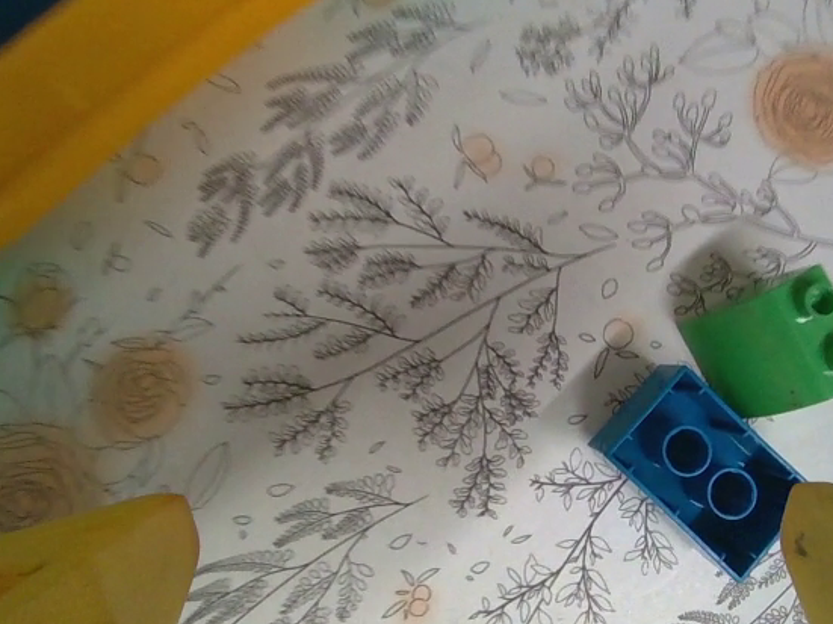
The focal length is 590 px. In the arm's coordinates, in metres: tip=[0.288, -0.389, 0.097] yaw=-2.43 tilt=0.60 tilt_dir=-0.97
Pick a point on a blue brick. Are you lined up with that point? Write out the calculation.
Blue brick: pixel (697, 469)
Spot straight below the gripper: (466, 462)
Error right in the image ≈ 0.058 m
Error up in the image ≈ -0.001 m
Image right, in the arm's axes = (cos(yaw), sin(yaw)) = (cos(-2.43), sin(-2.43)) = (-0.757, -0.653)
Image up, in the arm's axes = (-sin(yaw), cos(yaw)) = (0.653, -0.757)
Move = error right * image right + error up * image up = 0.058 * (-0.757, -0.653) + (-0.001) * (0.653, -0.757) = (-0.045, -0.037) m
New position = tip + move = (0.288, -0.389) + (-0.045, -0.037) = (0.243, -0.426) m
Length of the move = sqrt((-0.045)^2 + (-0.037)^2) = 0.058 m
Lined up (within 0.02 m)? 0.058 >= 0.02, so no
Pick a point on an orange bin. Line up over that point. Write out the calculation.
Orange bin: pixel (126, 46)
Spot straight below the gripper: (466, 462)
Error right in the image ≈ -0.081 m
Error up in the image ≈ 0.101 m
Image right, in the arm's axes = (cos(yaw), sin(yaw)) = (cos(-2.43), sin(-2.43)) = (-0.757, -0.653)
Image up, in the arm's axes = (-sin(yaw), cos(yaw)) = (0.653, -0.757)
Move = error right * image right + error up * image up = -0.081 * (-0.757, -0.653) + 0.101 * (0.653, -0.757) = (0.127, -0.024) m
New position = tip + move = (0.288, -0.389) + (0.127, -0.024) = (0.415, -0.413) m
Length of the move = sqrt(0.127^2 + (-0.024)^2) = 0.129 m
Already lined up (within 0.02 m)? 0.129 >= 0.02, so no
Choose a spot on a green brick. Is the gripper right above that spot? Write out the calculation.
Green brick: pixel (777, 339)
Spot straight below the gripper: (466, 462)
Error right in the image ≈ 0.080 m
Error up in the image ≈ 0.031 m
Image right, in the arm's axes = (cos(yaw), sin(yaw)) = (cos(-2.43), sin(-2.43)) = (-0.757, -0.653)
Image up, in the arm's axes = (-sin(yaw), cos(yaw)) = (0.653, -0.757)
Move = error right * image right + error up * image up = 0.080 * (-0.757, -0.653) + 0.031 * (0.653, -0.757) = (-0.040, -0.076) m
New position = tip + move = (0.288, -0.389) + (-0.040, -0.076) = (0.248, -0.465) m
Length of the move = sqrt((-0.040)^2 + (-0.076)^2) = 0.086 m
Lined up (within 0.02 m)? 0.086 >= 0.02, so no
